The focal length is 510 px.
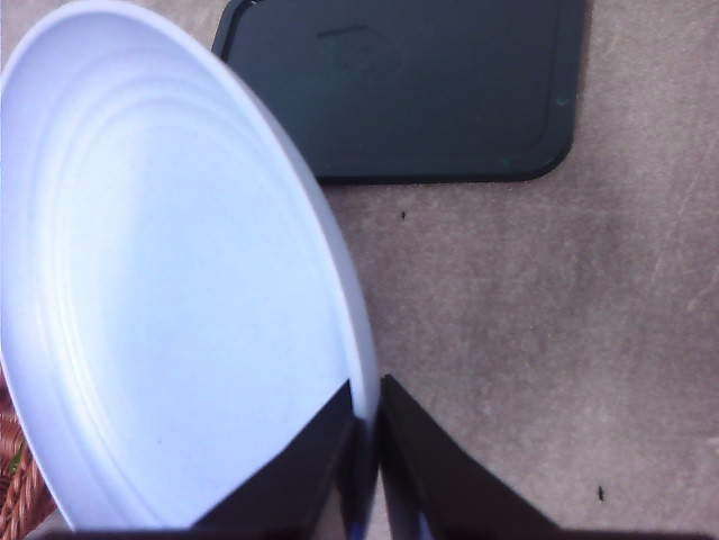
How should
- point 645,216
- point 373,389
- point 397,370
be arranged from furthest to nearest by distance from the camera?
point 397,370 > point 645,216 > point 373,389

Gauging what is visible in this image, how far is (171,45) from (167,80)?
0.53 inches

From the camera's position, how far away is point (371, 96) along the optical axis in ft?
1.046

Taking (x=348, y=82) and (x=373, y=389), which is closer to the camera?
(x=373, y=389)

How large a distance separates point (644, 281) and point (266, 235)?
0.573 feet

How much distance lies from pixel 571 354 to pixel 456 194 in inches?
4.06

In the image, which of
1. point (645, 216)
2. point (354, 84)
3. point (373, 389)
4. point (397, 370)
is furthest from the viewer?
point (354, 84)

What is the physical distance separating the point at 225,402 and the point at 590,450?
15.3cm

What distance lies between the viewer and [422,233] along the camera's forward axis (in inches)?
11.07

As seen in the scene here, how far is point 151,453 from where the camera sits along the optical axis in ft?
0.644

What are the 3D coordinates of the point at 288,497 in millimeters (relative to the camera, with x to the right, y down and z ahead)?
(-11, 32, 72)

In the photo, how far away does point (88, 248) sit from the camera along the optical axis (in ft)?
0.658

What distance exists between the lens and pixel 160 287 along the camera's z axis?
0.598 feet

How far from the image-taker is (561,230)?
25.0cm

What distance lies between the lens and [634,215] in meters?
0.238

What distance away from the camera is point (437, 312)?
26.4 cm

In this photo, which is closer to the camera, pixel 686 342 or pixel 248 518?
pixel 248 518

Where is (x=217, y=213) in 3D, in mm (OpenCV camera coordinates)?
(-46, -17, 154)

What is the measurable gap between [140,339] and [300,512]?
148 mm

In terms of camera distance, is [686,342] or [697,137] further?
[697,137]

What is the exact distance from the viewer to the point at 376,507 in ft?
0.820

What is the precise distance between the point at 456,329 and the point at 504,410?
0.147 feet

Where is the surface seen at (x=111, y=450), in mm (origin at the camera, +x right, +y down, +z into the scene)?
(-104, 73, 206)
